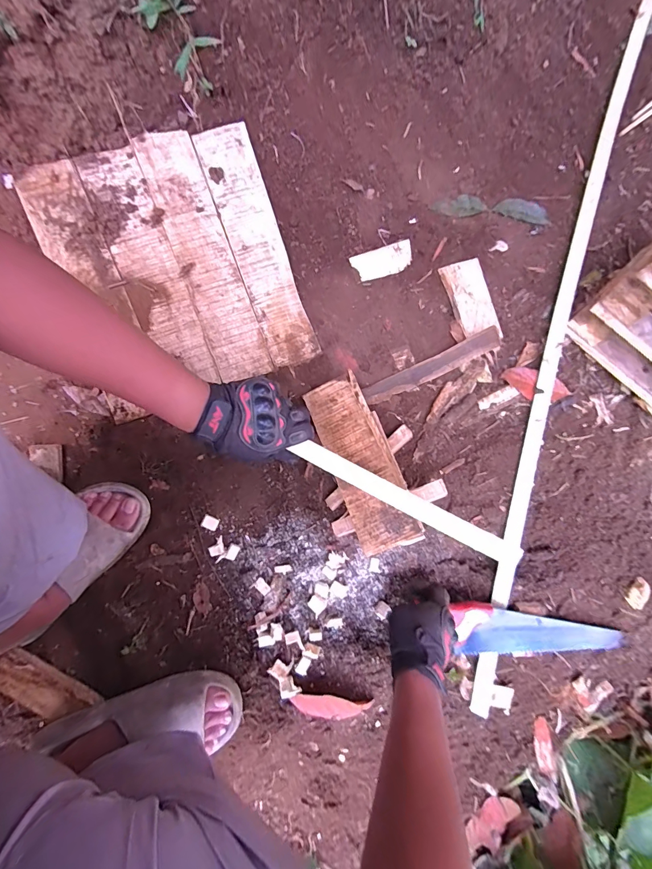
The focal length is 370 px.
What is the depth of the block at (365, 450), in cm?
58.2
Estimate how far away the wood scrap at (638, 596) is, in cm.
68.7
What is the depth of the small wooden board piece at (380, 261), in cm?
67.3
